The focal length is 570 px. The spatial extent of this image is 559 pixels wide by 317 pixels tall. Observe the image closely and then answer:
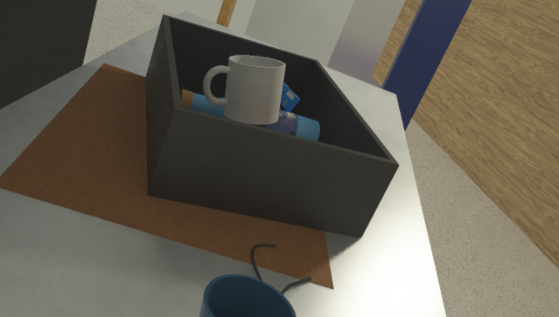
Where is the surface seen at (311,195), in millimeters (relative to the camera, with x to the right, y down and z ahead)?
(41, 48, 738)

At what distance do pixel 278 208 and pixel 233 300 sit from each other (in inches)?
10.91

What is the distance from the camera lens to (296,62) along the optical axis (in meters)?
1.065

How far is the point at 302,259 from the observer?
689 millimetres

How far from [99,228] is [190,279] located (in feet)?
0.375

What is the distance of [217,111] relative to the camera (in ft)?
2.889

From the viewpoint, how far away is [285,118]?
2.960ft

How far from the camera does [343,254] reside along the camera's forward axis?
738mm

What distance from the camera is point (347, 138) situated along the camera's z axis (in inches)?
34.47

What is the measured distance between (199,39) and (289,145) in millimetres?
398

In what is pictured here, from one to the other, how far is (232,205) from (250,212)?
0.027 metres

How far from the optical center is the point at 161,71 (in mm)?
826

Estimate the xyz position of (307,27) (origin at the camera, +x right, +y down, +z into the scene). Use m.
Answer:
(0.103, -0.486, 2.127)

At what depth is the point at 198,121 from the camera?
654 millimetres

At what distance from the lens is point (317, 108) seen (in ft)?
3.306

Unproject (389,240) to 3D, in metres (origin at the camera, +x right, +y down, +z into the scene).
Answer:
(0.157, 0.117, 0.818)

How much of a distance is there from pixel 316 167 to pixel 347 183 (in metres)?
0.051
